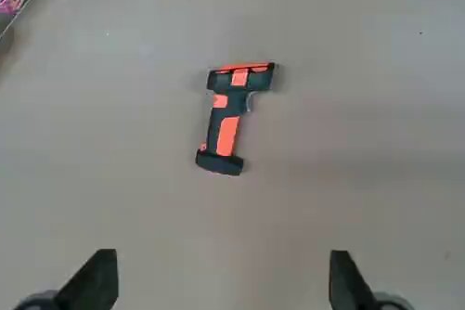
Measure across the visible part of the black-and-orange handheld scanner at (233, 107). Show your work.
True size ≈ 18.3 cm
Edge pixels: (219, 173), (243, 64)
Size in pixels = √((243 - 219)² + (173 - 64)²) = 112 px
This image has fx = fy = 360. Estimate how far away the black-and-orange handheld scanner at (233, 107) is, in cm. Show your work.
Distance from the camera = focal length × true size / size in pixels = 360 × 18.3 / 112 = 58.8 cm
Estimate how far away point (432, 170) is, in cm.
60.9
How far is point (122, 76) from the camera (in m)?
0.61
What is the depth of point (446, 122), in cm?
59.4
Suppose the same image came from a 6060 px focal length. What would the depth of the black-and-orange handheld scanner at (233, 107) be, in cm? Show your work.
Distance from the camera = focal length × true size / size in pixels = 6060 × 18.3 / 112 = 990.2 cm
